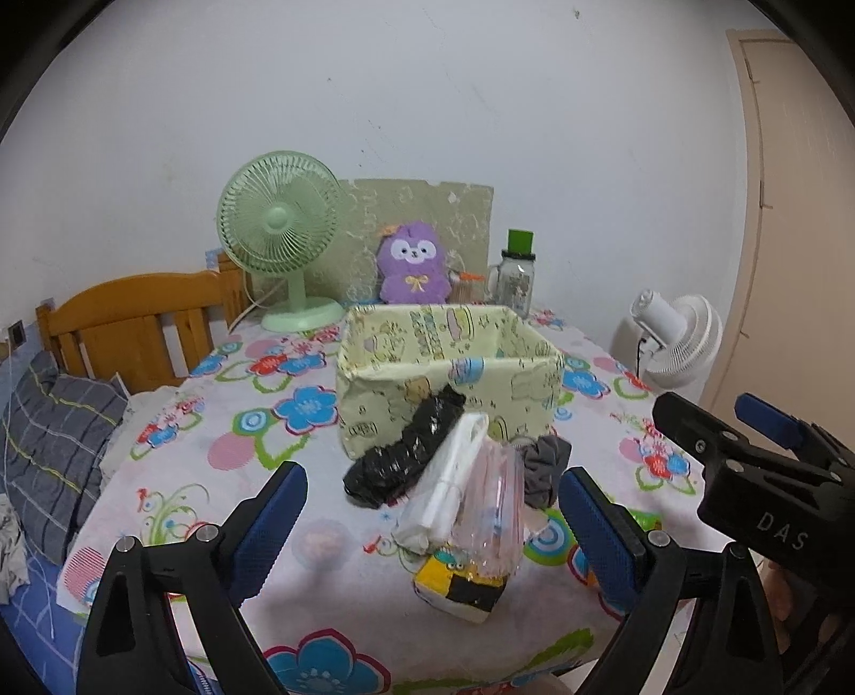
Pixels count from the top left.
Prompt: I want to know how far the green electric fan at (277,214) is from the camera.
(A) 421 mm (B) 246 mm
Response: (A)

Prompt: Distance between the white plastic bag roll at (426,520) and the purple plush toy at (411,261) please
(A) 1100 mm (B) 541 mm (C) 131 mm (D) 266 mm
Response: (B)

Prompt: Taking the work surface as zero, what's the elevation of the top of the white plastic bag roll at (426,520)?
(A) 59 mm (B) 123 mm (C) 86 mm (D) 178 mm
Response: (C)

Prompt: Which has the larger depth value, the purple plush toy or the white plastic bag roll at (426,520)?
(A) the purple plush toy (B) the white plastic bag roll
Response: (A)

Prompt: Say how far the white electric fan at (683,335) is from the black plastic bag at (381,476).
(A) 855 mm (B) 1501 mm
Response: (A)

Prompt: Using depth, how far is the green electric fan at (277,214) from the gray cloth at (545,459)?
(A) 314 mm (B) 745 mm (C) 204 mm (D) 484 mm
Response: (D)

